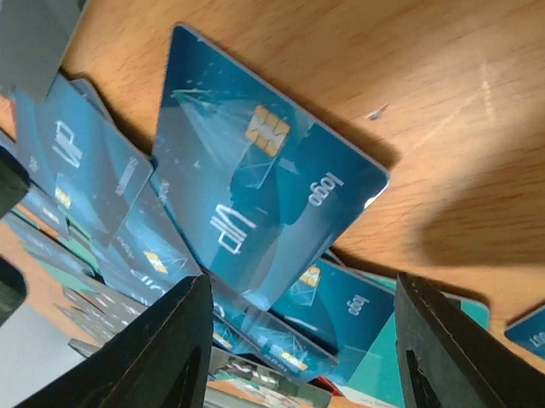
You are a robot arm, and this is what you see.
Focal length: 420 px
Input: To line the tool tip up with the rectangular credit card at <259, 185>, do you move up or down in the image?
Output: up
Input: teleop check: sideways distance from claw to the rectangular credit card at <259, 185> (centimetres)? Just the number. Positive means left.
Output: +1.1
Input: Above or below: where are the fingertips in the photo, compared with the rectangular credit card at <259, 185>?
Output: below
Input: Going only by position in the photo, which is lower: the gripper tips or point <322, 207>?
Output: the gripper tips
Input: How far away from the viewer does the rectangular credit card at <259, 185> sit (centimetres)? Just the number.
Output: 10.5
